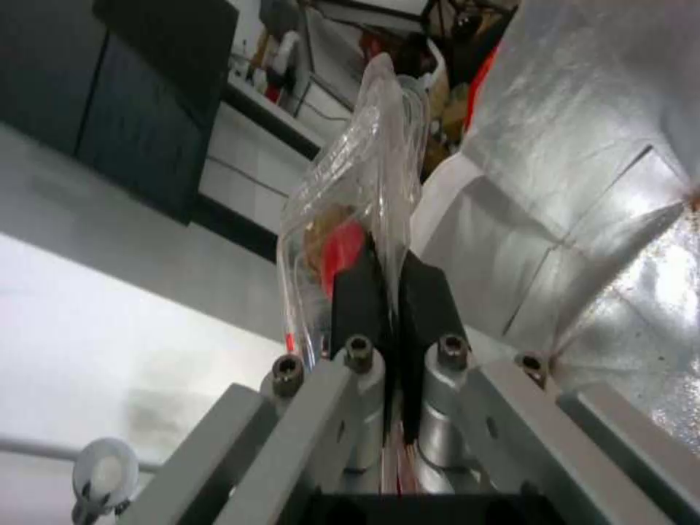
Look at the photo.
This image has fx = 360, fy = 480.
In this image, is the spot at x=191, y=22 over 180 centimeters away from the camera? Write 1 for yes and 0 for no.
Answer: 0
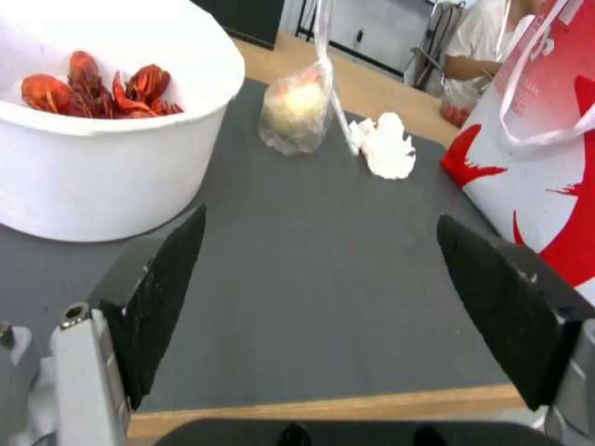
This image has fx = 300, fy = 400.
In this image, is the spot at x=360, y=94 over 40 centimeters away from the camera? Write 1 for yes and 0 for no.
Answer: 1
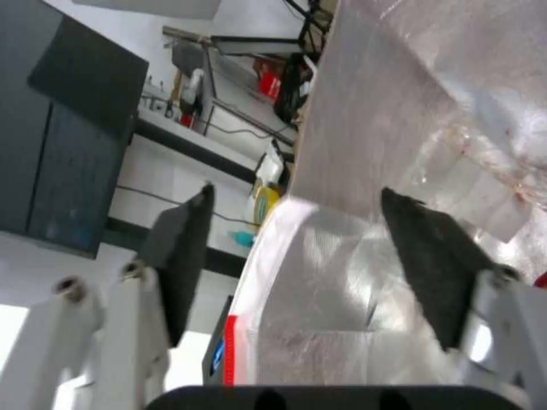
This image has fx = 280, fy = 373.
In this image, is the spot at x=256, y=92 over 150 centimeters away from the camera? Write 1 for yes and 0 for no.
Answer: 1
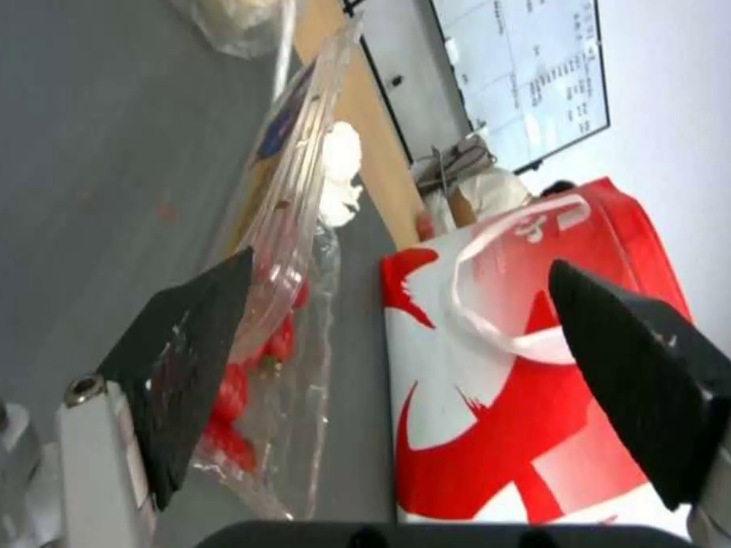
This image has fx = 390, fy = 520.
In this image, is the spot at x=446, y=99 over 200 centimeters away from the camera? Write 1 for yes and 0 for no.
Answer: 1
